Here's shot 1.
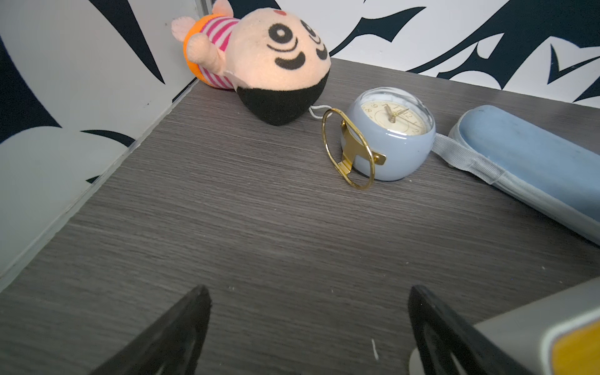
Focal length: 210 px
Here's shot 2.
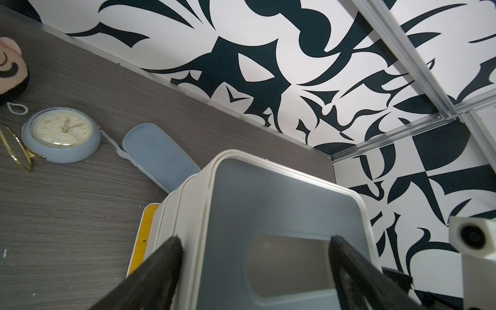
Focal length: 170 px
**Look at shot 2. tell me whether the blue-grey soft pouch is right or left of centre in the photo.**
left

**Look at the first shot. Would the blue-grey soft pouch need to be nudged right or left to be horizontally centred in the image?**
left

